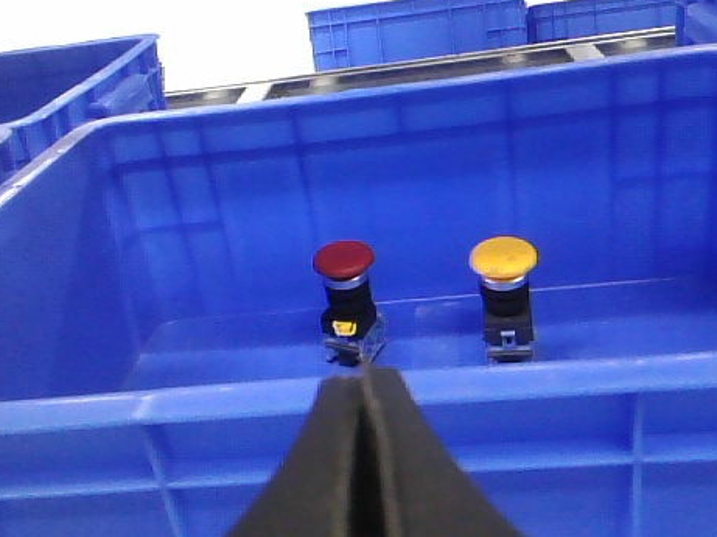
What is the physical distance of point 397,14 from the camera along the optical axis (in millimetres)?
1412

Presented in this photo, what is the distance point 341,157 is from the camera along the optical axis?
50.0cm

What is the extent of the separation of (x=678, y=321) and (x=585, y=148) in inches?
4.83

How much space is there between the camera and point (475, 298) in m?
0.538

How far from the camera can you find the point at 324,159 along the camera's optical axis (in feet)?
1.645

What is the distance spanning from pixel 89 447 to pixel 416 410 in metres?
0.156

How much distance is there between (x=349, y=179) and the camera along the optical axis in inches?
19.97

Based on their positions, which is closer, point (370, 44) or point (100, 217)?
point (100, 217)

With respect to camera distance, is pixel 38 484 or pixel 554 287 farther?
pixel 554 287

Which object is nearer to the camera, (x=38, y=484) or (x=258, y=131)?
(x=38, y=484)

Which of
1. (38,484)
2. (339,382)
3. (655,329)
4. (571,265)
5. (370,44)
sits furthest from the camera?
(370,44)

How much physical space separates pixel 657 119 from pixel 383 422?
433 millimetres

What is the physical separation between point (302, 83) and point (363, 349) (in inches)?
28.93

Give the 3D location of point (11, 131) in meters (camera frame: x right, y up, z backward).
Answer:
(-0.233, 0.092, -0.511)

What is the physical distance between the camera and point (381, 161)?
499 millimetres

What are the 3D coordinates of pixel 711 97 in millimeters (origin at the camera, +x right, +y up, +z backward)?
(215, 104, -462)

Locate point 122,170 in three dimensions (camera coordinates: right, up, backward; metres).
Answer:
(-0.161, 0.067, -0.516)

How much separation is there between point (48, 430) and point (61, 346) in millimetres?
228

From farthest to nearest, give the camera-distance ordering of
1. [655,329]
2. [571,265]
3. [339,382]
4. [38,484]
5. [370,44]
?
[370,44], [571,265], [655,329], [38,484], [339,382]

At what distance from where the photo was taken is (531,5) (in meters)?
1.631

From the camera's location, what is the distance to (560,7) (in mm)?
1623

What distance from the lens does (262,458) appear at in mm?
225

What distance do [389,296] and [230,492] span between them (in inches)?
12.69
